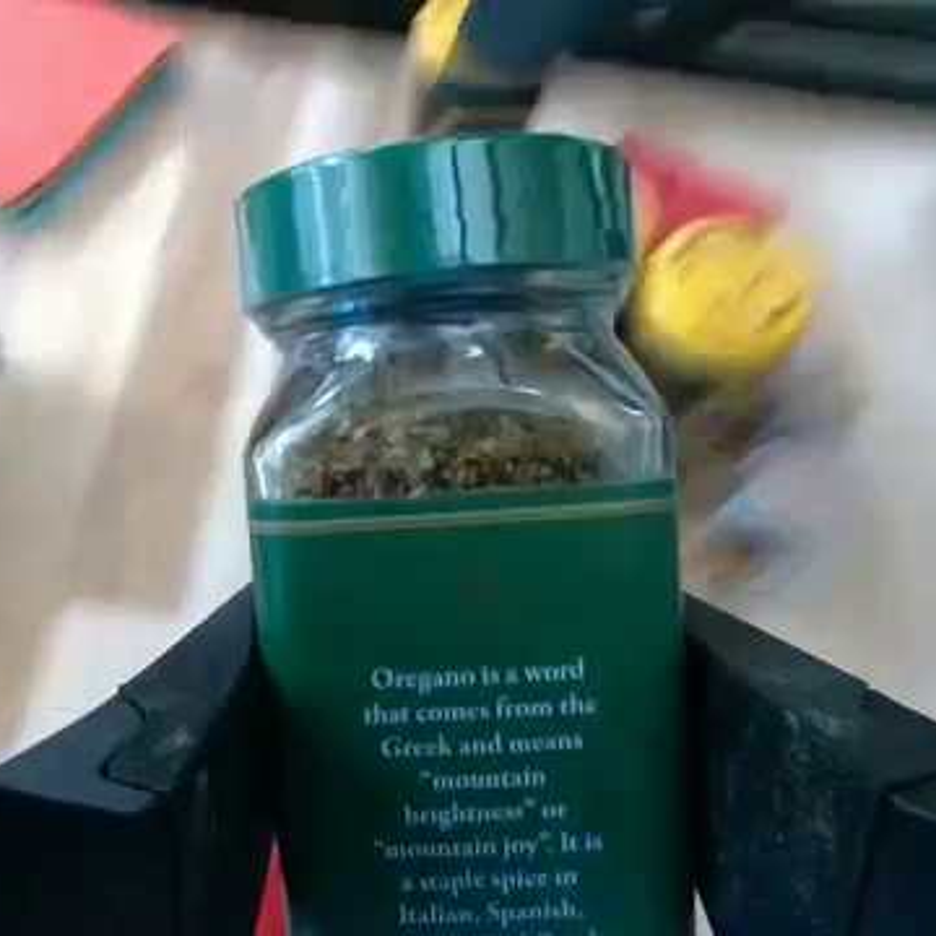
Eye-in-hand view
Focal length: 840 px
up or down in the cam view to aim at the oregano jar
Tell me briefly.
Up from the camera's view.

